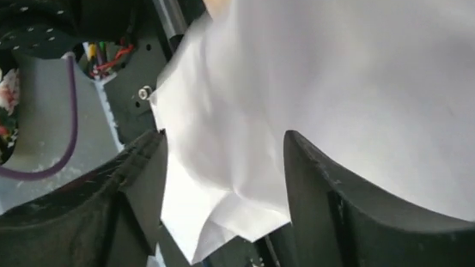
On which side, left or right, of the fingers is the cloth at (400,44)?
Right, as far as I can tell.
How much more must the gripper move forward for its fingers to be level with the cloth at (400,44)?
Approximately 0.078m.
